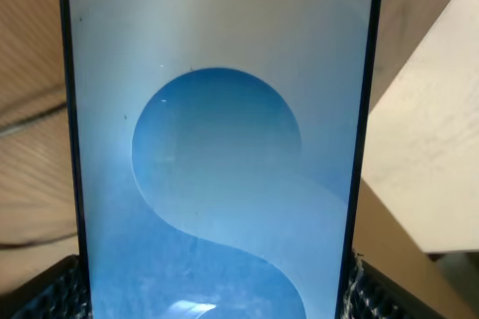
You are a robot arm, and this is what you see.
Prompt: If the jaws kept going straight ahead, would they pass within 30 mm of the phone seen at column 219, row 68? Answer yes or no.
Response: No

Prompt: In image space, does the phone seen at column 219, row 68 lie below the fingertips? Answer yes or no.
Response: No

